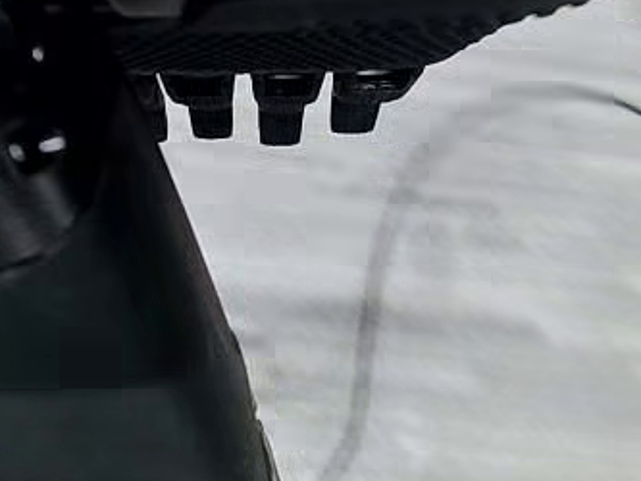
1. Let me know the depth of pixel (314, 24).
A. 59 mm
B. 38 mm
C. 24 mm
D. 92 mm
A.
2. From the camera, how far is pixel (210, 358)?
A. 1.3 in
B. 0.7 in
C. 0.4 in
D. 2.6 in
D.
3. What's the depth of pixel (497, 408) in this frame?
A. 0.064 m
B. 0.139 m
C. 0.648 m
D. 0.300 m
C.
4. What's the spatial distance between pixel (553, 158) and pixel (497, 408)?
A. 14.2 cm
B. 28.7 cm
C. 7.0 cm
B.
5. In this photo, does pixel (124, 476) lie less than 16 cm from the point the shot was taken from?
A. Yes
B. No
A.
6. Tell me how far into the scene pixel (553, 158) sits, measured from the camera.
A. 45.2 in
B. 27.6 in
B.
